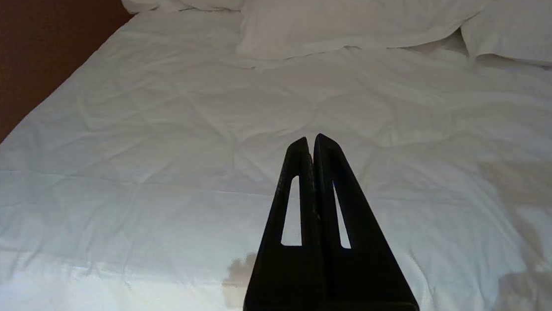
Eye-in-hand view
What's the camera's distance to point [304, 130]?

about 0.676 meters

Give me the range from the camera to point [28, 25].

about 1.613 meters

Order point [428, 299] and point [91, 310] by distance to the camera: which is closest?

point [428, 299]

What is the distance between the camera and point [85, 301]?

about 0.522 meters

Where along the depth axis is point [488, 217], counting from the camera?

about 0.495 meters

